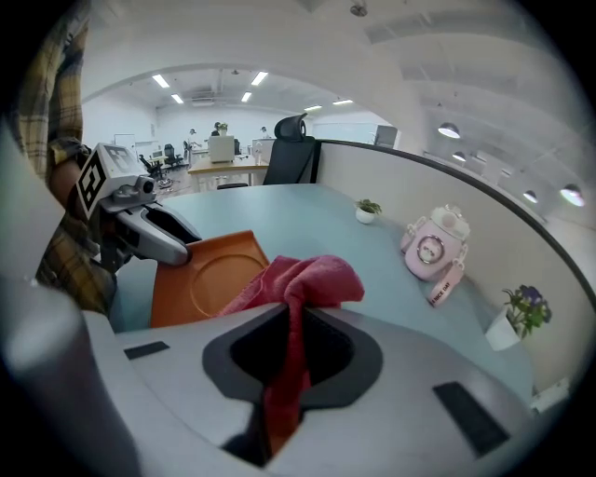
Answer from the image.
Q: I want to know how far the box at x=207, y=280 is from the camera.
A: 5.2 in.
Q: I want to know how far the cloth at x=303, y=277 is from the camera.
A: 4.1 in.
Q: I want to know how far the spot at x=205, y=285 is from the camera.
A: 5.0 in.
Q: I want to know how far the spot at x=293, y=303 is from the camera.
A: 3.8 in.
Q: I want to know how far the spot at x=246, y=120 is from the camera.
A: 157.8 in.
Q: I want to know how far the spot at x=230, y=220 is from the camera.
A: 14.2 in.
